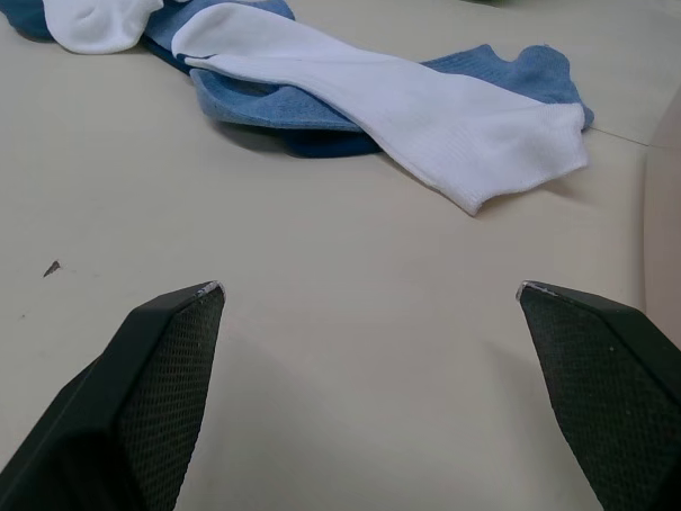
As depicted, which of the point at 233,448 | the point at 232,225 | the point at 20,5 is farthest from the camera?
the point at 20,5

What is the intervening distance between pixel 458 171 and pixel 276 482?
143 millimetres

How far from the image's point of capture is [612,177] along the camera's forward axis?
20.4 cm

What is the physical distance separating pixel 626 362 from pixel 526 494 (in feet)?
0.16

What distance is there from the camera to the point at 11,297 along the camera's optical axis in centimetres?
12.9

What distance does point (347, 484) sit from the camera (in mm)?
101

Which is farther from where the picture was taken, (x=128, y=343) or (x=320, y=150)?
(x=320, y=150)

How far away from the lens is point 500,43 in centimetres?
31.7

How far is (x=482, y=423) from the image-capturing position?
11.3 centimetres

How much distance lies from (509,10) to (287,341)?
0.38 m

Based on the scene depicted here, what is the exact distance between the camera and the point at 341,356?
4.92 inches

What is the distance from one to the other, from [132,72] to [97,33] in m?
0.05

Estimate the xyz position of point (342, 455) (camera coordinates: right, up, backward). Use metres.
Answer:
(0.000, -0.048, -0.105)

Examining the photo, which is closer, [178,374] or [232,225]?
[178,374]

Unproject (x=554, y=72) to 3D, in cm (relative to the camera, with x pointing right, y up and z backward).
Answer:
(12.9, 11.0, -26.3)

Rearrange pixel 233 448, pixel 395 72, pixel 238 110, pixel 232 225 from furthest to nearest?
pixel 395 72 → pixel 238 110 → pixel 232 225 → pixel 233 448

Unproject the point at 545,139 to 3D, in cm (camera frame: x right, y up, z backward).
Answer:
(8.8, 5.0, -18.9)

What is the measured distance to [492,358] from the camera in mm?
128

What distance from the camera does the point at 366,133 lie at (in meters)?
0.20

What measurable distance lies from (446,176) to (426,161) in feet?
0.04

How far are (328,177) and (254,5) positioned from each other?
16.3 cm

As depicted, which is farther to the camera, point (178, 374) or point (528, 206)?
point (528, 206)

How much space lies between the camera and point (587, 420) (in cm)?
7.7
